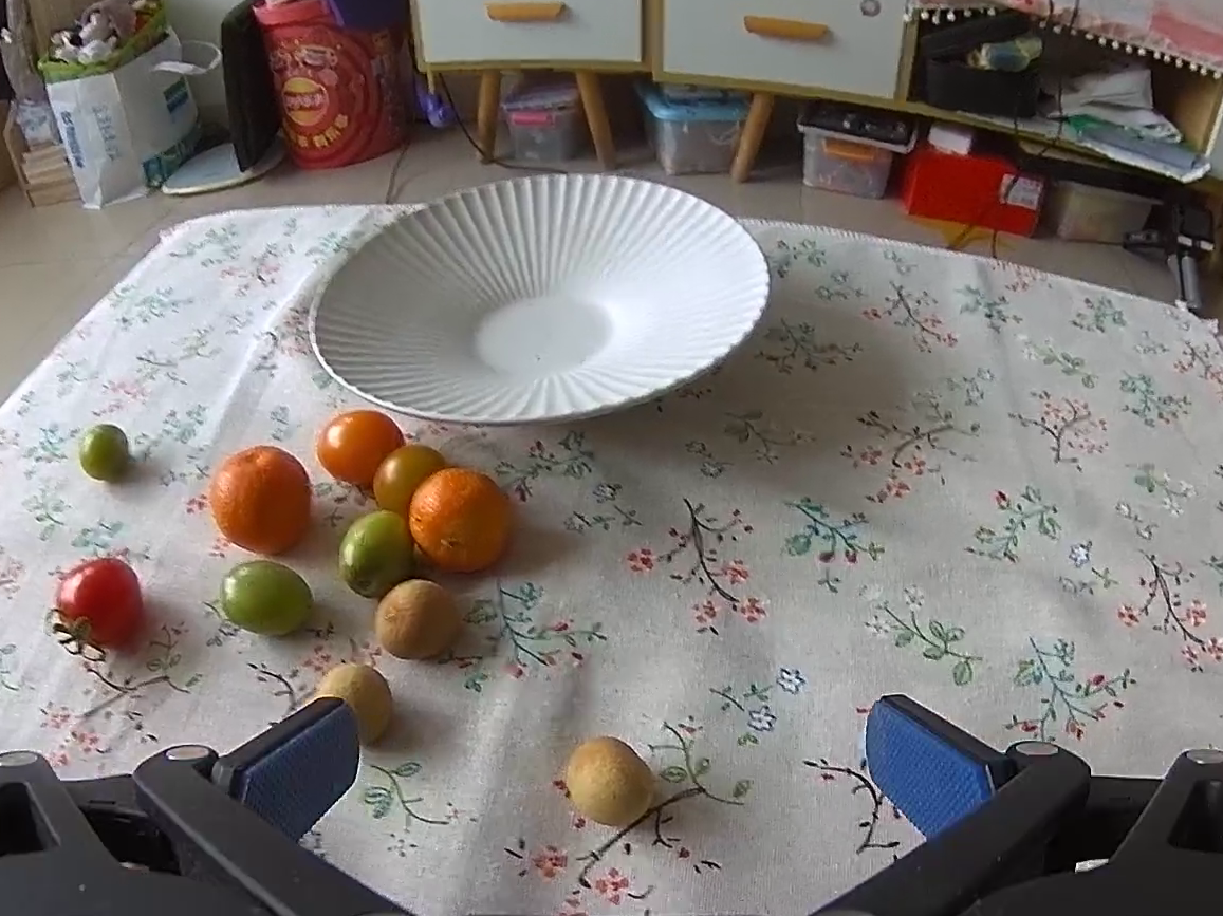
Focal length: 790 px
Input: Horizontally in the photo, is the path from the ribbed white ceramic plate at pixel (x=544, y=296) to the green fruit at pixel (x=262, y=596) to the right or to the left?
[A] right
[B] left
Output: [B]
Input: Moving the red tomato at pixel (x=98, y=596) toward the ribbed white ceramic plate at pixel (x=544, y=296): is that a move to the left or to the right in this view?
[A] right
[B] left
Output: [A]
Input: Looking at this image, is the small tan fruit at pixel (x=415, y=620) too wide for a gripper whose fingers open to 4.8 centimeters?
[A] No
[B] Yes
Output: [A]
